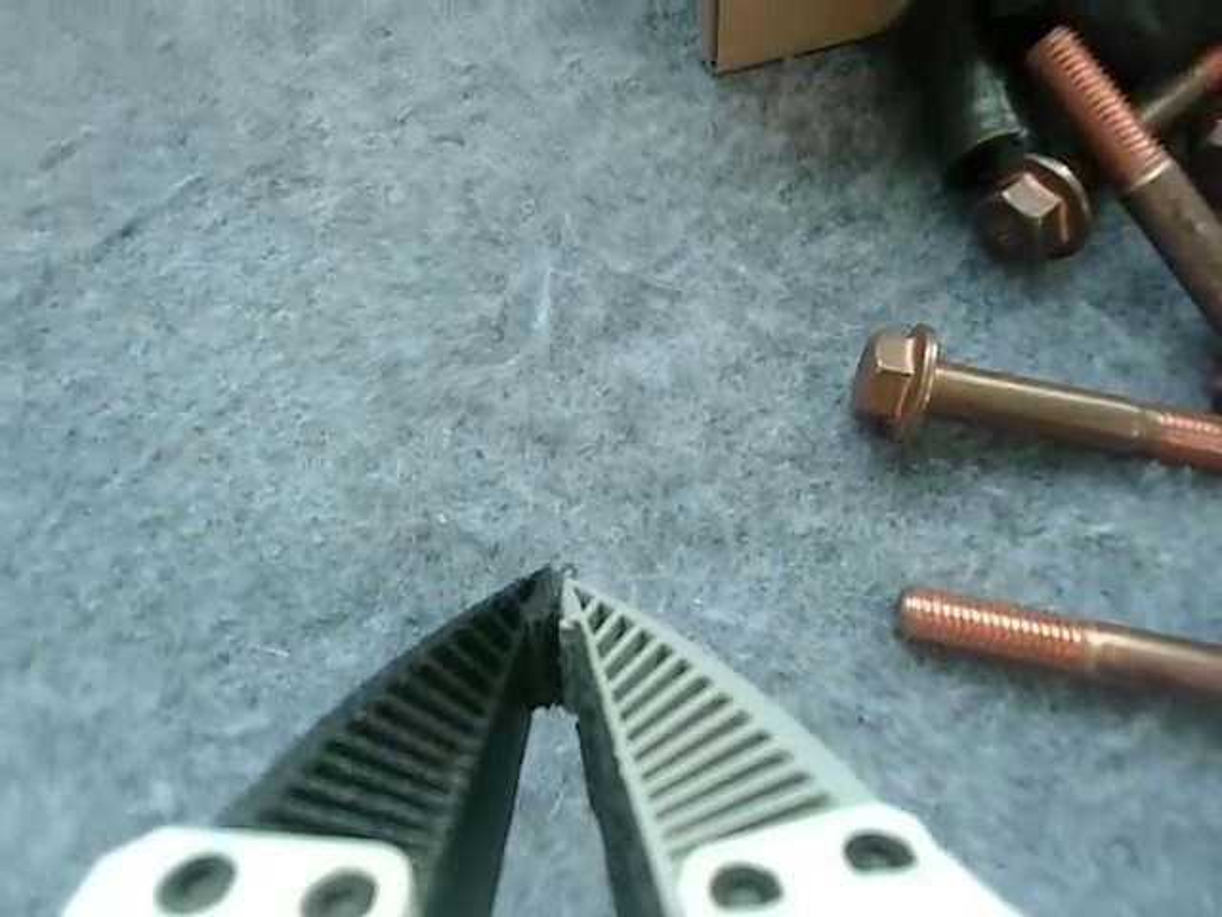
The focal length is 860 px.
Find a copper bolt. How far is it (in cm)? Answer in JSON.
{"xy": [1100, 650], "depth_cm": 13.8}
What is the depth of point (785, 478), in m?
0.158
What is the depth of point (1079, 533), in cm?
15.0
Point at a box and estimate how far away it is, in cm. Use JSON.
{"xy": [745, 33], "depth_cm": 16.8}
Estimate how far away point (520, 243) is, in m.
0.175
